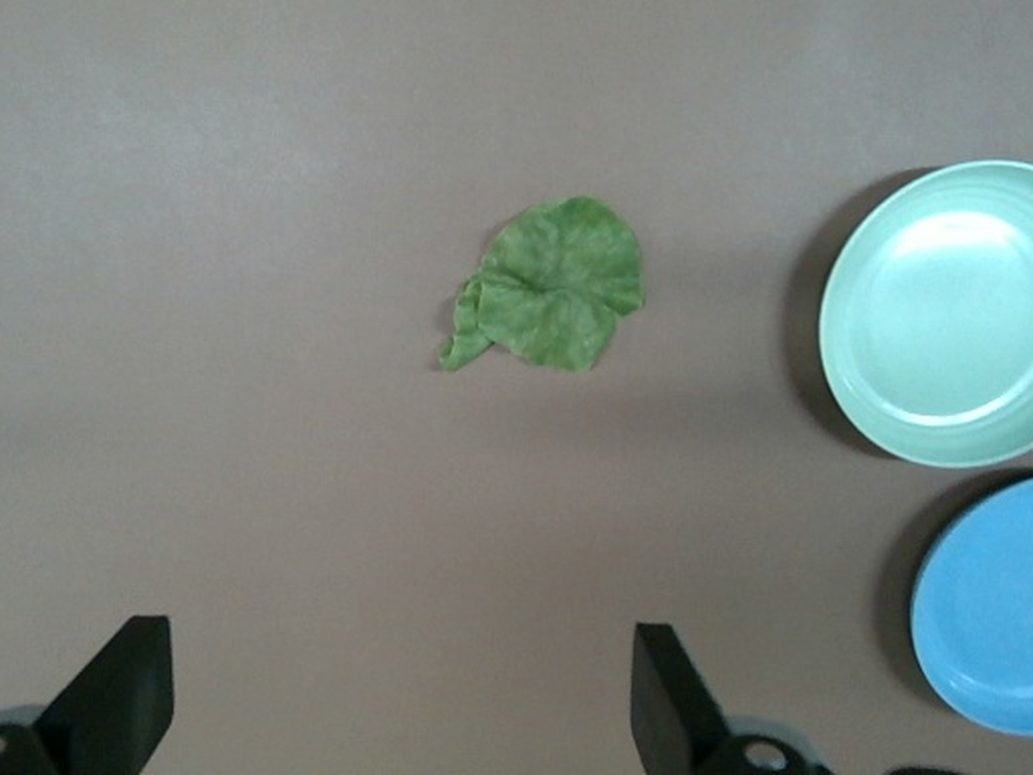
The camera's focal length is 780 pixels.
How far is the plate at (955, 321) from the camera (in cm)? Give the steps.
Physical span ≈ 19.6 cm
Edge pixels: (955, 166), (955, 465)
Apparent span = 465 - 166 = 299 px
Distance from the camera = focal length × physical span / apparent span = 780 × 19.6 / 299 = 51.1 cm
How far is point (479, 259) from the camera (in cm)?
52.0
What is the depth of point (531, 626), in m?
0.568
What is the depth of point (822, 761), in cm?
58.7
